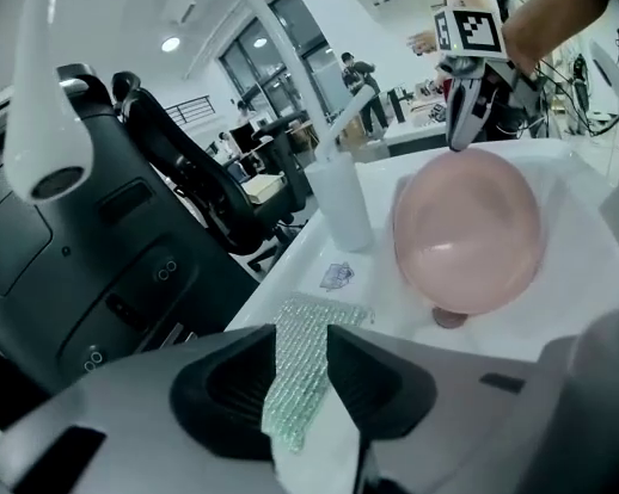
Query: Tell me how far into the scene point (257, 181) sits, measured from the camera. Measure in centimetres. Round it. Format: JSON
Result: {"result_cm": 79}
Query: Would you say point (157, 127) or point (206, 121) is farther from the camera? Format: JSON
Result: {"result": "point (206, 121)"}
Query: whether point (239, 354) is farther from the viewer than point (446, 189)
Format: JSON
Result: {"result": false}
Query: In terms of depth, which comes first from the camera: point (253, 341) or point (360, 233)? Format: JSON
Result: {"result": "point (253, 341)"}
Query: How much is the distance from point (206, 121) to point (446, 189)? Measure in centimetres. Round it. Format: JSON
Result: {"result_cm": 681}
